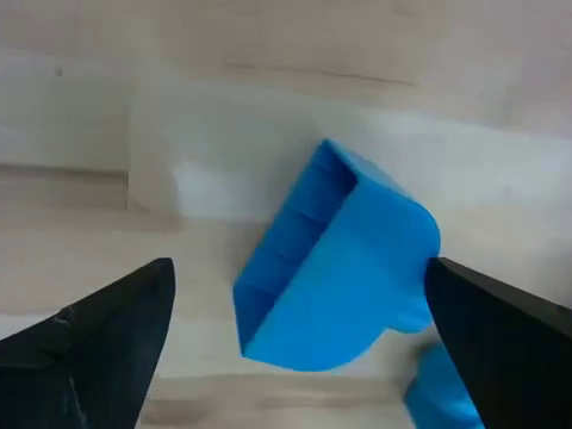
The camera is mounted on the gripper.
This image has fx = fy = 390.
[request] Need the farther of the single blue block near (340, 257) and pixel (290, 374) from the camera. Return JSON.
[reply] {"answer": "pixel (290, 374)"}
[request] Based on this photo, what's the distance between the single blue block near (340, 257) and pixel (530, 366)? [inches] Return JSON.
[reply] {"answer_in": 1.9}
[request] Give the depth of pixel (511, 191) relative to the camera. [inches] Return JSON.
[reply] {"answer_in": 5.7}
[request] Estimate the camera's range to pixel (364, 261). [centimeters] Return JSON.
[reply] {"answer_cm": 10.6}
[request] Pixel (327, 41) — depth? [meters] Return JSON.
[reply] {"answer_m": 0.108}
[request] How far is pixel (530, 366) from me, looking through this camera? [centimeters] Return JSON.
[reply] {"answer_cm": 7.2}
